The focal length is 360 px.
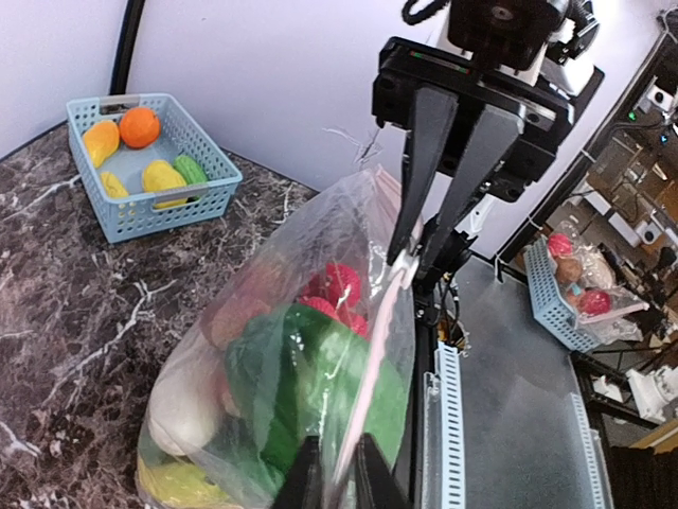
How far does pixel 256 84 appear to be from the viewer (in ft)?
2.23

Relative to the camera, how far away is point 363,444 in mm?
82

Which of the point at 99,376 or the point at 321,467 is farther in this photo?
the point at 99,376

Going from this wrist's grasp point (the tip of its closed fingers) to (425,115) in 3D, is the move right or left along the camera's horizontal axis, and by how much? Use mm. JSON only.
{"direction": "right", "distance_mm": 39}

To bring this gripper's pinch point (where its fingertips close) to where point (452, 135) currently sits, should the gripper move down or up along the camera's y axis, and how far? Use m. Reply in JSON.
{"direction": "up", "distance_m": 0.113}

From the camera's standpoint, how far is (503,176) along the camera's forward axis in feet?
0.58

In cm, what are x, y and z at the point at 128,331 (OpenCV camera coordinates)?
(-22.6, 8.4, 35.9)

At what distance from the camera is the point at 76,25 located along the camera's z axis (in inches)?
18.26

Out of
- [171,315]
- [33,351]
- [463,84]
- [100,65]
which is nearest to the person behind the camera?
[463,84]

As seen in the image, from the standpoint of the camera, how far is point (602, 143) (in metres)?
0.59

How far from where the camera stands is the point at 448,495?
36.7 centimetres

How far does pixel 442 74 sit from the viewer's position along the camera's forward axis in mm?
147

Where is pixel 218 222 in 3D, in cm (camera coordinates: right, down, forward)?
(-17.3, -5.3, 54.7)

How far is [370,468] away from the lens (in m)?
0.07

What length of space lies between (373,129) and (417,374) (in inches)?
18.93

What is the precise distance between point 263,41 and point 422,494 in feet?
2.60

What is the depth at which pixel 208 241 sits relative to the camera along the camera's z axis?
0.51 meters

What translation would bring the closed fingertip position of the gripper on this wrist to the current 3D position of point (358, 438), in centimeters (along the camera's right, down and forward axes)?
(0.5, -0.8, -0.8)

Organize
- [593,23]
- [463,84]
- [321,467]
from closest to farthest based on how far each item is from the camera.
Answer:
[321,467] < [463,84] < [593,23]

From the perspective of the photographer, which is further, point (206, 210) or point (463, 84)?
point (206, 210)

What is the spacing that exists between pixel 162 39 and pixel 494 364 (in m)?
0.93

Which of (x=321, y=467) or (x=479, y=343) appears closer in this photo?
(x=321, y=467)

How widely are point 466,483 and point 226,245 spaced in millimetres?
474

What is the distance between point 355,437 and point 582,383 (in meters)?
0.85

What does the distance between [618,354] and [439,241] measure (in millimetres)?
946

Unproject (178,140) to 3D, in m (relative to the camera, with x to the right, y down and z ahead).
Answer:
(-0.275, -0.209, 0.598)

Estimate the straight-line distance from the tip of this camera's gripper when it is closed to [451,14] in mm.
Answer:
144
